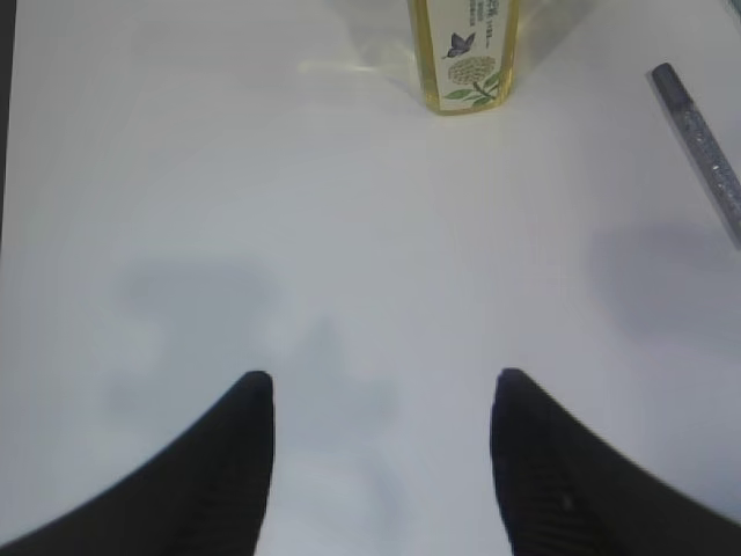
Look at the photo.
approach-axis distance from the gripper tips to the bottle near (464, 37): 0.247 meters.
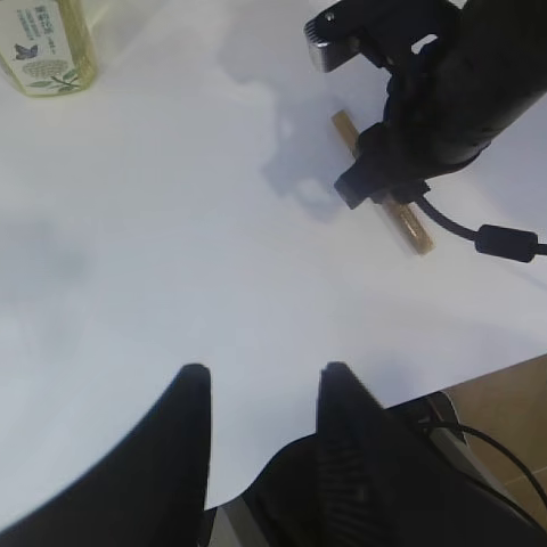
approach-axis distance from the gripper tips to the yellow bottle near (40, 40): 0.258 meters.
